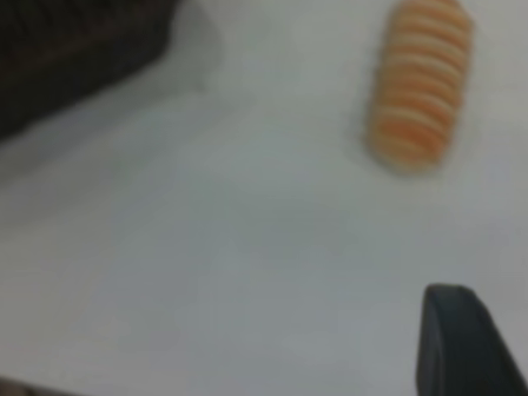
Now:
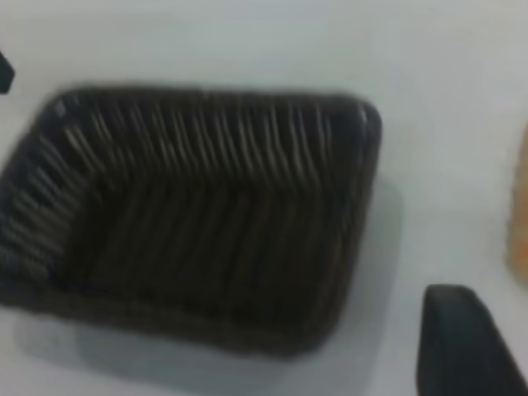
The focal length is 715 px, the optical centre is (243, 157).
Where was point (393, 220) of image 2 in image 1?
[259, 100]
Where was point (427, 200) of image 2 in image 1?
[293, 81]
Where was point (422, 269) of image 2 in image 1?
[284, 148]
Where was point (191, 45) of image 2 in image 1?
out of view
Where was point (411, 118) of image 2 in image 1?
out of view
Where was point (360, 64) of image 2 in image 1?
out of view
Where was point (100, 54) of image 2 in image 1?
out of view
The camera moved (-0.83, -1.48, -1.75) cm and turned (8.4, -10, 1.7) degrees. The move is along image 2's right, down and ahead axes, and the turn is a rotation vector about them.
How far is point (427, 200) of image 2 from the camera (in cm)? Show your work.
Same point in image 1: (293, 81)
Lens distortion: small
Without the rotation = (293, 81) rotated by (-8.4, 10, -1.7) degrees = (420, 182)
Disparity in y = 182 − 200 = -18 px
Pixels from centre = 182 − 157 = 25 px
Depth = (focal length × move down − pixels from centre × move ahead) ÷ disparity = (715 × (-1.48) − 25 × (-1.75)) ÷ (-18) = (-1058.2 − (-43.75)) ÷ (-18) = -1014.45 ÷ (-18) = 56.4 cm
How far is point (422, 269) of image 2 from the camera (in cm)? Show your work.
Same point in image 1: (284, 148)
Lens distortion: small
Without the rotation = (284, 148) rotated by (-8.4, 10, -1.7) degrees = (414, 252)
Disparity in y = 252 − 269 = -17 px
Pixels from centre = 252 − 157 = 95 px
Depth = (focal length × move down − pixels from centre × move ahead) ÷ disparity = (715 × (-1.48) − 95 × (-1.75)) ÷ (-17) = (-1058.2 − (-166.25)) ÷ (-17) = -891.95 ÷ (-17) = 52.5 cm
